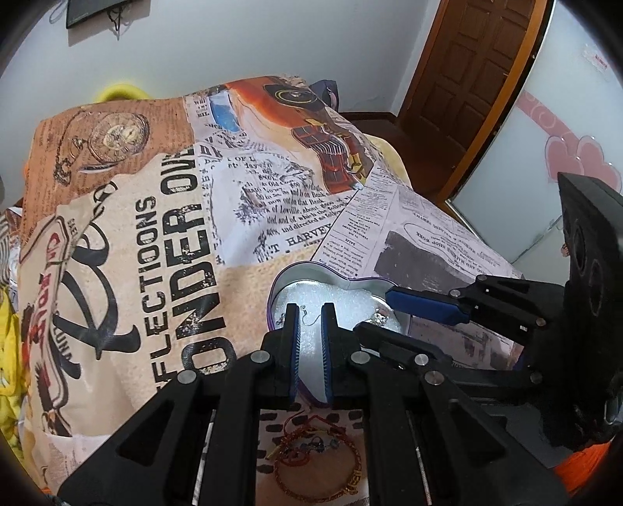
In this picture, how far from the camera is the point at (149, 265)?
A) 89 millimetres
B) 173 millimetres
B
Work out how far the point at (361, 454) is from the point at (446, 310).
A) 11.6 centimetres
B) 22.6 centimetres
A
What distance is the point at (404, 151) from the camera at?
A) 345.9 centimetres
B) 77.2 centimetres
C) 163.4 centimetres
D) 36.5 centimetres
C
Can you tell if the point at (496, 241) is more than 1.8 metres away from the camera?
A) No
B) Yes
A
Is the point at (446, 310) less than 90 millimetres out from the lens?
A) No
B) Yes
A
